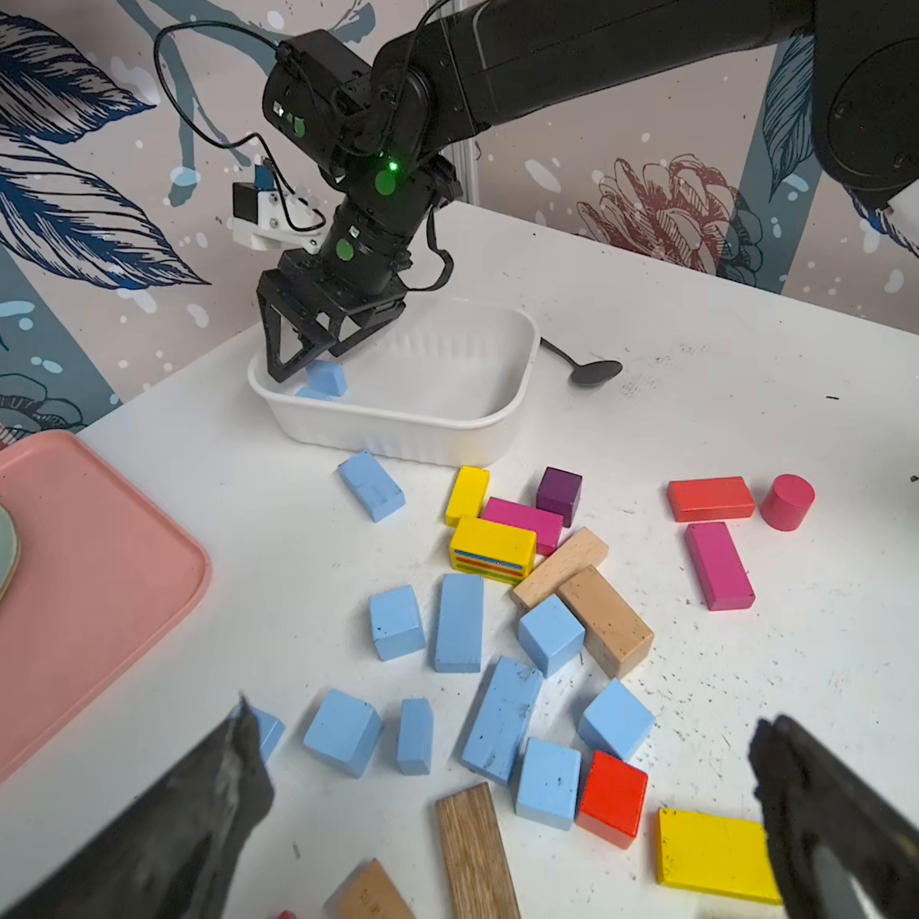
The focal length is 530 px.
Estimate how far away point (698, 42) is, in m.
0.255
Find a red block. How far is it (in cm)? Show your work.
Pixel: (613, 796)
Edge pixels: (584, 792), (642, 809)
Apparent size = √((642 - 584)² + (809 - 792)²) = 60 px
Actual size ≈ 3.0 cm
Depth = focal length × actual size / apparent size = 530 × 3.0 / 60 = 26.5 cm
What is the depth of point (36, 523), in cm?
42.5
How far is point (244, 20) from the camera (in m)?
0.536
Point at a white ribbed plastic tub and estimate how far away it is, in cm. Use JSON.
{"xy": [437, 377], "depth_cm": 53.9}
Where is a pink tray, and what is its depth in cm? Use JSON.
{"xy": [114, 573], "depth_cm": 39.3}
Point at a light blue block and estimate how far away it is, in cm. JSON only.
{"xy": [499, 729], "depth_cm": 30.4}
